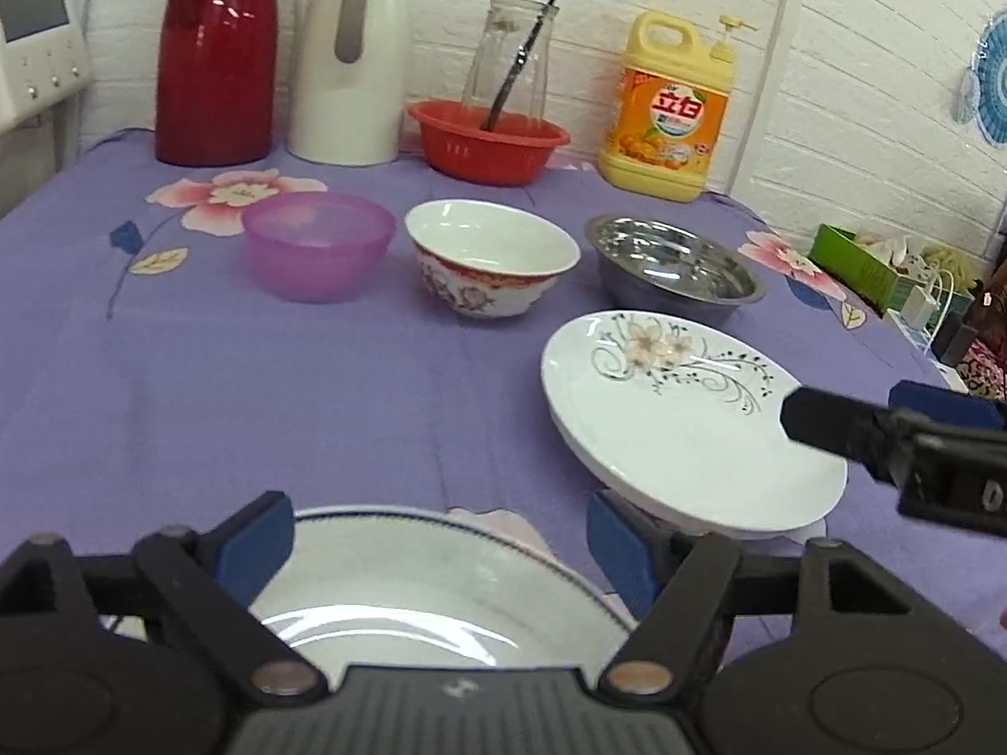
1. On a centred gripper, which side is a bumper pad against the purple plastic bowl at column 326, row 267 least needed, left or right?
right
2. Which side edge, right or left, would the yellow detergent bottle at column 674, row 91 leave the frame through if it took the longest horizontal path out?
left
